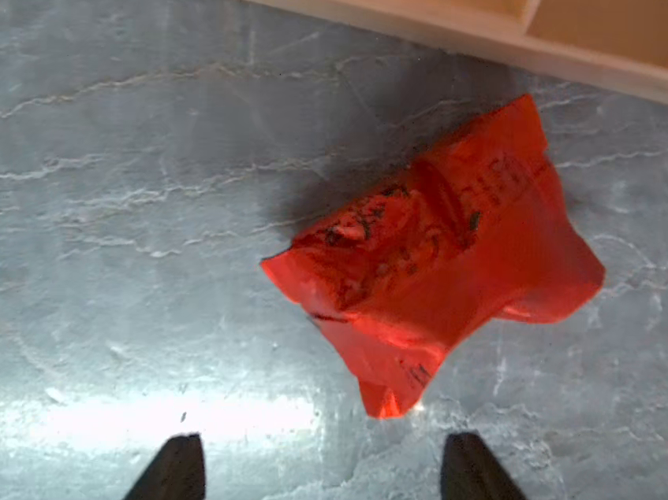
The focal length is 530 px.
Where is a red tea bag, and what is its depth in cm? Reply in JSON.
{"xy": [459, 246], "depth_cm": 12.8}
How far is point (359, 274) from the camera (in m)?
0.138
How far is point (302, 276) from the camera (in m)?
0.139
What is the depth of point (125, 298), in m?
0.161
